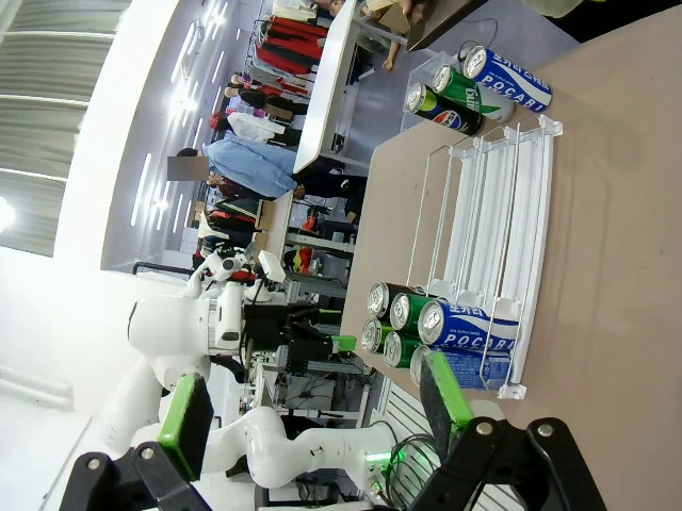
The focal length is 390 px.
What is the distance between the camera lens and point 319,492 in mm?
3206

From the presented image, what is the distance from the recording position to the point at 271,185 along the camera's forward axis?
7.950 feet

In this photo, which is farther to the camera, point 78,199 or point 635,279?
point 78,199

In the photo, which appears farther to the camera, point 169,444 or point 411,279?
point 411,279

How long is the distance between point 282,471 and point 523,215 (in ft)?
2.46

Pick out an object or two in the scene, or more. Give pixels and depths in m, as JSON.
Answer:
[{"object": "rack", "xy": [489, 202], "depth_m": 0.589}]

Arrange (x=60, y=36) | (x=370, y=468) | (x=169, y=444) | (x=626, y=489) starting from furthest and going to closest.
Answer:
1. (x=60, y=36)
2. (x=370, y=468)
3. (x=626, y=489)
4. (x=169, y=444)

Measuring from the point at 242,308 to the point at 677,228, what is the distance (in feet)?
1.79

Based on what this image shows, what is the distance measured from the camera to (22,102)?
2.75 metres

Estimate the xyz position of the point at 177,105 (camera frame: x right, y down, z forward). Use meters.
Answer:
(-2.015, -1.925, 4.202)

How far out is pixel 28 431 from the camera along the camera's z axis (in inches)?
101.60

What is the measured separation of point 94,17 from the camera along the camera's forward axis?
9.453 ft

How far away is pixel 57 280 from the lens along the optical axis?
310.2 cm

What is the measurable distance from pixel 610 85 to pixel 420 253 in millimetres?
495

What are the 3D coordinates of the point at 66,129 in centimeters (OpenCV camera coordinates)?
(-272.8, -132.6, 300.2)

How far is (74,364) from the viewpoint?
3178 mm

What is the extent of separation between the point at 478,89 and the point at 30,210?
13.495 feet

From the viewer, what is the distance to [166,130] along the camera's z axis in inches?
162.61
